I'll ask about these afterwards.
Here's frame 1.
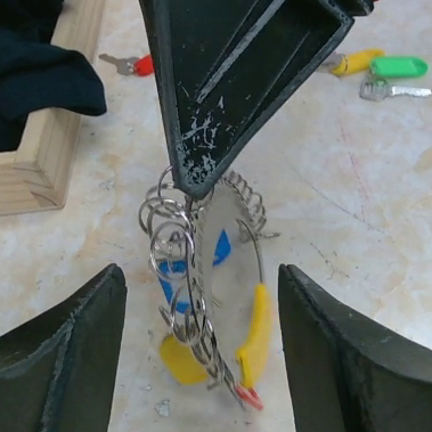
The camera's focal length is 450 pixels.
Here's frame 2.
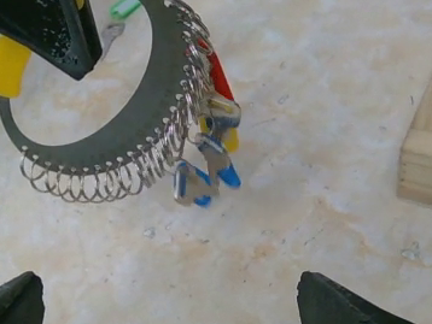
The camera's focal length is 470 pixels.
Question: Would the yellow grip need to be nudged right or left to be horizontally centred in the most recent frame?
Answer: right

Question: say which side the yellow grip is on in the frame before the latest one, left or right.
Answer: right

